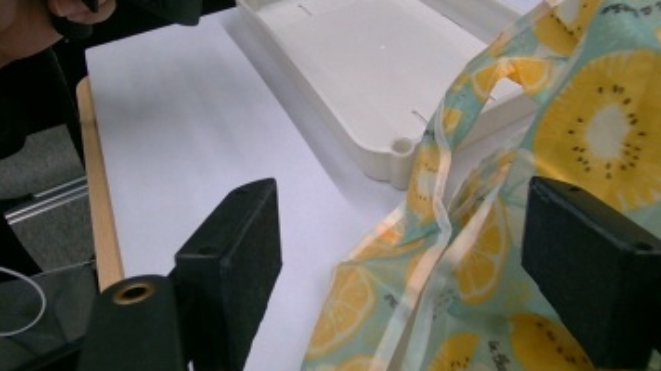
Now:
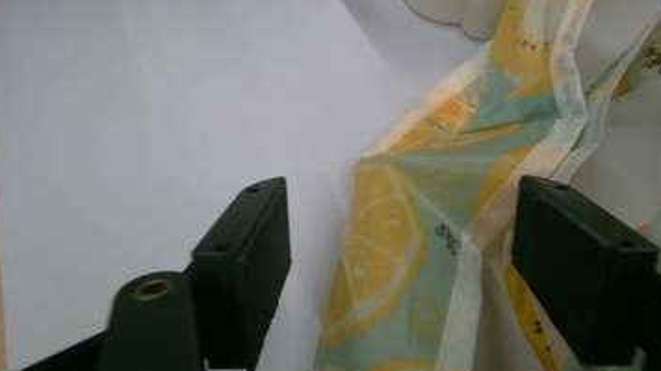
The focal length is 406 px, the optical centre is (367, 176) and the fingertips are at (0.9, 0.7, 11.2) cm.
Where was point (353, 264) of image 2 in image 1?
[337, 315]
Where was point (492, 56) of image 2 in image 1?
[408, 205]
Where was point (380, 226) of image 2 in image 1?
[352, 296]
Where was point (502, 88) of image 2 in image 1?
[413, 221]
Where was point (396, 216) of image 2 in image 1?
[361, 291]
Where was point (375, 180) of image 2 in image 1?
[351, 274]
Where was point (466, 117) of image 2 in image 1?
[397, 238]
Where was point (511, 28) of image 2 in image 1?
[414, 190]
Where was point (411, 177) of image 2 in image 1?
[370, 271]
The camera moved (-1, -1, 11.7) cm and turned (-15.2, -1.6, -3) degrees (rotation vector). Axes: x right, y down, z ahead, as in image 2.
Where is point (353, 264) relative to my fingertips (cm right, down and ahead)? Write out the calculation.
Same point in image 1: (337, 315)
Lens distortion: small
Without the rotation = (337, 315) rotated by (15.2, 1.6, 3) degrees = (346, 201)
Disparity in y = 201 - 264 = -63 px
Pixels from centre = 201 - 176 = 25 px
Depth = (focal length * move down - pixels from centre * move ahead) / disparity = (406 * (-1) - 25 * 11.7) / (-63) = (-406 - 292.5) / (-63) = -698.5 / (-63) = 11.1 cm
Right of the camera = (x - centre x) * depth / focal length = (353 - 367) * 11.1 / 406 = -0.4 cm
Down from the camera = (y - centre y) * depth / focal length = (264 - 176) * 11.1 / 406 = 2.4 cm
From the fingertips = (right, down, depth) - fingertips = (-0.4, 2.4, 11.1) - (0.9, 0.7, 11.2) = (-1.3, 1.7, -0.1) cm
Between the fingers? maybe
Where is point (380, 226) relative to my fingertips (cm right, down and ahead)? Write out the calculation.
Same point in image 1: (352, 296)
Lens distortion: small
Without the rotation = (352, 296) rotated by (15.2, 1.6, 3) degrees = (361, 184)
Disparity in y = 184 - 226 = -42 px
Pixels from centre = 184 - 176 = 8 px
Depth = (focal length * move down - pixels from centre * move ahead) / disparity = (406 * (-1) - 8 * 11.7) / (-42) = (-406 - 93.6) / (-42) = -499.6 / (-42) = 11.9 cm
Right of the camera = (x - centre x) * depth / focal length = (380 - 367) * 11.9 / 406 = 0.4 cm
Down from the camera = (y - centre y) * depth / focal length = (226 - 176) * 11.9 / 406 = 1.5 cm
From the fingertips = (right, down, depth) - fingertips = (0.4, 1.5, 11.9) - (0.9, 0.7, 11.2) = (-0.5, 0.8, 0.7) cm
Between the fingers? maybe
